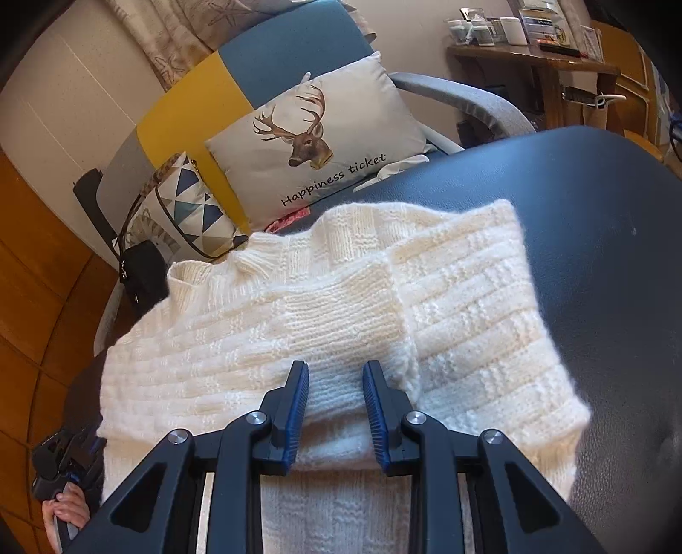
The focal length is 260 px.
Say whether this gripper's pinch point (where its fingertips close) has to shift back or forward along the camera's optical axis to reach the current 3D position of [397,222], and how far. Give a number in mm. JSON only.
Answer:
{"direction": "forward", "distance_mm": 39}

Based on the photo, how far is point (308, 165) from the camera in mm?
542

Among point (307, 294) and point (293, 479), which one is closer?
point (293, 479)

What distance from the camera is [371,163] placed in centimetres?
55.0

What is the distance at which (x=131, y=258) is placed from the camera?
59.0 centimetres

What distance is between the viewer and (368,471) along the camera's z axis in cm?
10.2

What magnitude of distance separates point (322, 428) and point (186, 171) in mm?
721

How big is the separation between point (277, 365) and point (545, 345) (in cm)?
13.2

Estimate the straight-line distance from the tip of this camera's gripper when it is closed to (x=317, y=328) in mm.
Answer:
24

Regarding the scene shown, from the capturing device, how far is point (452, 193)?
0.612ft

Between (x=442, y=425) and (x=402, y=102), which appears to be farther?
(x=402, y=102)

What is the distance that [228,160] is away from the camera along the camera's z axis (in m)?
0.558

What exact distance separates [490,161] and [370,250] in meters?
0.155

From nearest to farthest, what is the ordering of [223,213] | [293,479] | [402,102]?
[293,479]
[402,102]
[223,213]

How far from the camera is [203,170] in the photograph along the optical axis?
0.626m

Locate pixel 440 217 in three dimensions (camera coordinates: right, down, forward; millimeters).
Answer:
(68, -52, 155)

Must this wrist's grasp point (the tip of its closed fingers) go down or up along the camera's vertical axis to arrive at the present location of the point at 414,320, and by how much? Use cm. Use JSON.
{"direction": "up", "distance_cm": 2.6}

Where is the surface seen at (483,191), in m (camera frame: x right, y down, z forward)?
(0.118, -0.085, 0.174)

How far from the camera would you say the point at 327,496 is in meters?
0.103

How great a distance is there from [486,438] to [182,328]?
23.1cm

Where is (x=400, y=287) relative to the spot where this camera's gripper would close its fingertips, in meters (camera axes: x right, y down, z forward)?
(0.032, -0.042, 0.004)

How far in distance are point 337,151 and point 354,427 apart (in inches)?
22.47

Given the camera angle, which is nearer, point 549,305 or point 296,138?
point 549,305

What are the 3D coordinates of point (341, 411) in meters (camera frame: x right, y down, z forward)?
(0.003, 0.053, 0.113)

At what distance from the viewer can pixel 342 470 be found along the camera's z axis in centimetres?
10.7

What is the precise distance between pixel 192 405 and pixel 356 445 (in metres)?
0.116

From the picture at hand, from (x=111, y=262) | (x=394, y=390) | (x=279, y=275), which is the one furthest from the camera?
(x=111, y=262)
